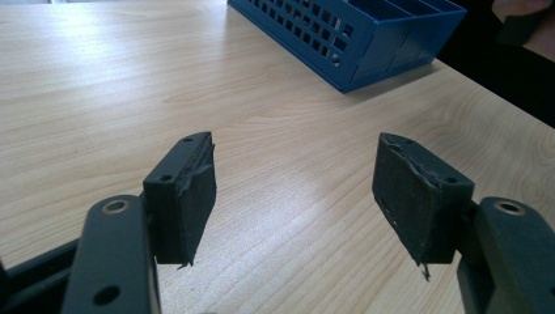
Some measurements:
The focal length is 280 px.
<question>Can you tell me which is farther away, the spot at 348,267 or the spot at 433,88?</question>
<answer>The spot at 433,88.</answer>
<question>Which has the larger depth value, the spot at 211,67 or the spot at 529,148?</question>
<answer>The spot at 529,148.</answer>
<question>I'd like the distance from the camera to the spot at 553,219. Give it in cm. Round it.</question>
<answer>Approx. 28 centimeters.</answer>
<question>Is the camera closer to the spot at 121,206 than to the spot at 89,81? Answer yes or no.</question>
<answer>Yes.</answer>
<question>I want to know how far the spot at 211,67 is from the spot at 529,148. Give it in cm. Round it.</question>
<answer>Approx. 41 centimeters.</answer>
